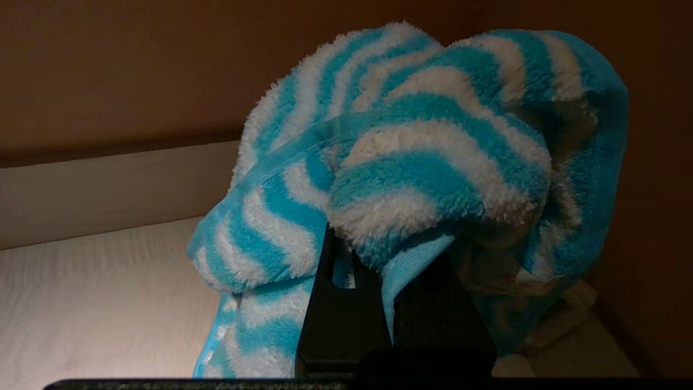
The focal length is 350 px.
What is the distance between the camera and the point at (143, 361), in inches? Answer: around 17.4 inches
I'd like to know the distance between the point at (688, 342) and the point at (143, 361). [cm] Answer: around 58.6 centimetres
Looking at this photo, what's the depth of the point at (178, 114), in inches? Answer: around 18.4 inches
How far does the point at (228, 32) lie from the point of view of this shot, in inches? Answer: around 16.0 inches
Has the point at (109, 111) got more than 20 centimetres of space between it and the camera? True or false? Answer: true
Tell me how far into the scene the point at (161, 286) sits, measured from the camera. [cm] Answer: around 51.1 centimetres
